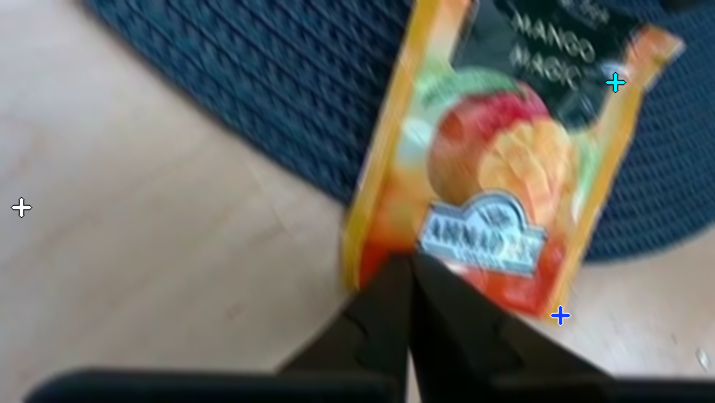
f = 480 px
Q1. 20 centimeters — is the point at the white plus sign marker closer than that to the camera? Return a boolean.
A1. True

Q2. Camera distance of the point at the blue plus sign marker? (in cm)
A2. 12 centimeters.

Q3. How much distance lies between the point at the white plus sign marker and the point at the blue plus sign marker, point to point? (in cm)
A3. 12 centimeters.

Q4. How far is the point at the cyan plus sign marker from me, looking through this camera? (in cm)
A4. 11 centimeters.

